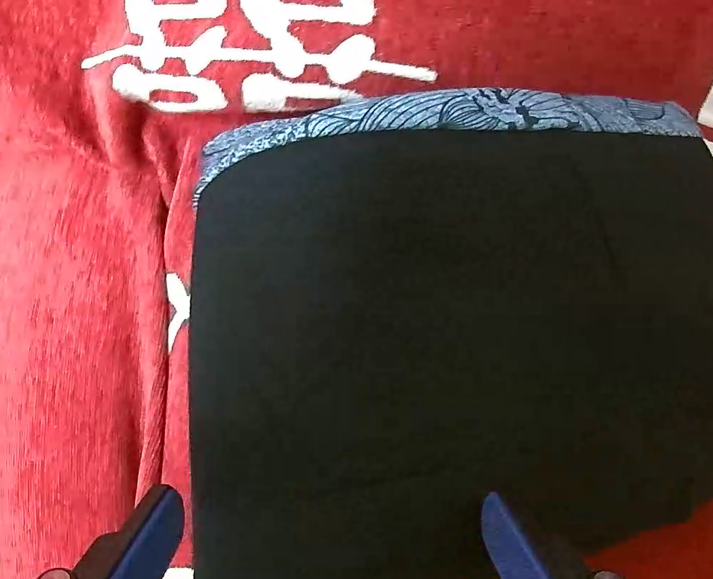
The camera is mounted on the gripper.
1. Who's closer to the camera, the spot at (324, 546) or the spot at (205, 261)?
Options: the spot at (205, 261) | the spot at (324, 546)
the spot at (324, 546)
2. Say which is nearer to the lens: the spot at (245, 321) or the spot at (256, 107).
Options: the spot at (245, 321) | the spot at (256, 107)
the spot at (245, 321)
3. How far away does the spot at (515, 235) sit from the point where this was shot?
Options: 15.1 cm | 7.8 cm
15.1 cm
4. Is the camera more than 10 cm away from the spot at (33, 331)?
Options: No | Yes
Yes
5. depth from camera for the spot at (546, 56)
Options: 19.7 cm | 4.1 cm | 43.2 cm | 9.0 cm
19.7 cm
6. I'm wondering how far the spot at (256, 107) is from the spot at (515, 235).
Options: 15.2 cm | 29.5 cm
15.2 cm
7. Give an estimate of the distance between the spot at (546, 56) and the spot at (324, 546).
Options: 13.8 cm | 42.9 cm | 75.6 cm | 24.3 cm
24.3 cm
